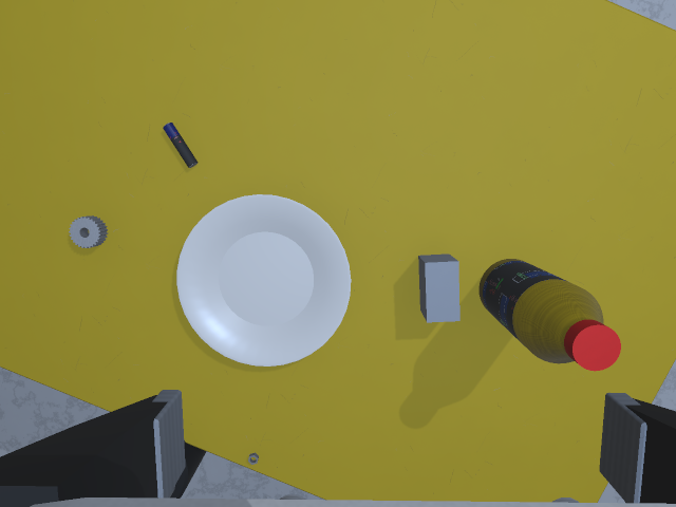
<question>Pick the nearer of point (x=79, y=409) and point (x=453, y=299).</question>
<answer>Point (x=453, y=299) is nearer.</answer>
<question>For this image, determine the depth of the gear near (x=83, y=235). A rough figure will do.</question>
<answer>It's 488 mm away.</answer>
<question>What is the distance between the camera and the block near (x=439, y=287)? A rough figure will do.</question>
<answer>The depth is 447 mm.</answer>
<question>Let me know whether the plate near (x=263, y=280) is farther from the camera than 220 mm. Return a boolean.</question>
<answer>True</answer>
<question>Tell me the depth offset from the bottle near (x=548, y=315) to the battery near (x=180, y=145). A rough figure will do.</question>
<answer>Around 123 mm, I think.</answer>
<question>Kindly provide the distance between the block near (x=439, y=287) and the plate near (x=263, y=280). A rough figure will do.</question>
<answer>Around 170 mm, point to point.</answer>
<question>What depth would a depth sensor at the camera report for the nut near (x=251, y=461)? A rough figure will do.</question>
<answer>I'd estimate 522 mm.</answer>
